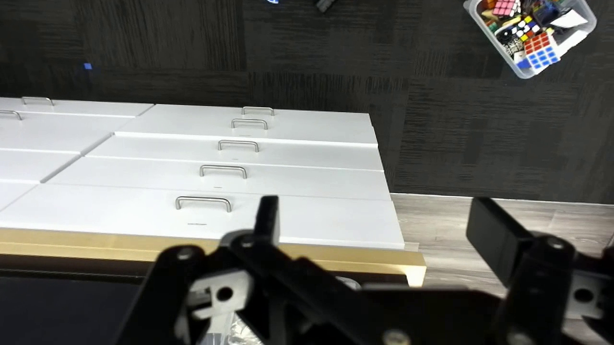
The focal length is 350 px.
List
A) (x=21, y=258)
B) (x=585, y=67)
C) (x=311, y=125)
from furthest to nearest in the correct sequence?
(x=585, y=67), (x=311, y=125), (x=21, y=258)

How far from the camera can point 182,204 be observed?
72.6 cm

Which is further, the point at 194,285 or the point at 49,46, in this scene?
the point at 49,46

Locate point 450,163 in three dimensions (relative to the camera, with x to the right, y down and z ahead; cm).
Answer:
(59.2, -4.1, 147.1)

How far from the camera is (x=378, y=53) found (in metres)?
1.28

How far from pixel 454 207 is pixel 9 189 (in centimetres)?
152.7

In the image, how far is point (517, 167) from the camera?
1458 millimetres

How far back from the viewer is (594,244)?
5.313 feet

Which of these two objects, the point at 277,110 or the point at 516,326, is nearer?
the point at 516,326

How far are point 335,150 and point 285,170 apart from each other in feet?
0.62

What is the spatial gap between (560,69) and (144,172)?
141.8 cm

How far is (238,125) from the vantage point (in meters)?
1.13

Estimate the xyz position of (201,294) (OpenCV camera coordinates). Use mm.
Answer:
(-32, 37, 106)

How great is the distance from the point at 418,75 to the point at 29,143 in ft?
4.14

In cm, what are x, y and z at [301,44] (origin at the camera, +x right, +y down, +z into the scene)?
(-2.9, -47.1, 128.3)

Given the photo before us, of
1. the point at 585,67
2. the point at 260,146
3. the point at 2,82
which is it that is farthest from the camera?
the point at 2,82

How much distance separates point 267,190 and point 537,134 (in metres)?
1.18

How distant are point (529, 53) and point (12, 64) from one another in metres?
1.87

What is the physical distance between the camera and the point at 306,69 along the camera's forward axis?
1.32m

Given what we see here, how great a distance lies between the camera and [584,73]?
4.155ft

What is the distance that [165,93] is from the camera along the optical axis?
139.8cm

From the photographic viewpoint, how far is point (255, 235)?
4.72 inches

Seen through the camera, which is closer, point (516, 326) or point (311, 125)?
point (516, 326)
